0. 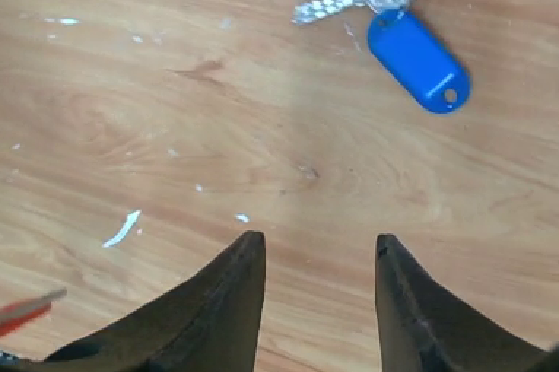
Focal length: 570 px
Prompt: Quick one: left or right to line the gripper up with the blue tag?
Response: Right.

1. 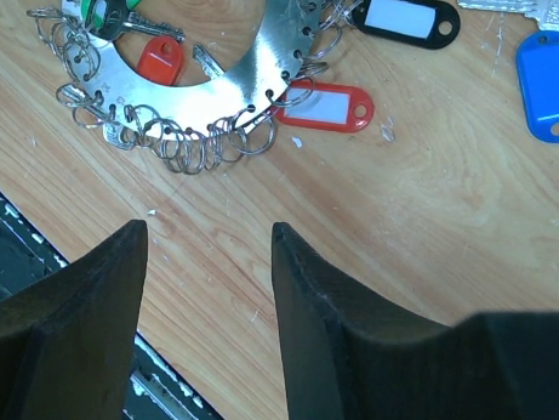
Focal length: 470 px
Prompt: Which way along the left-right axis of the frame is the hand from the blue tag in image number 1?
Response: Left.

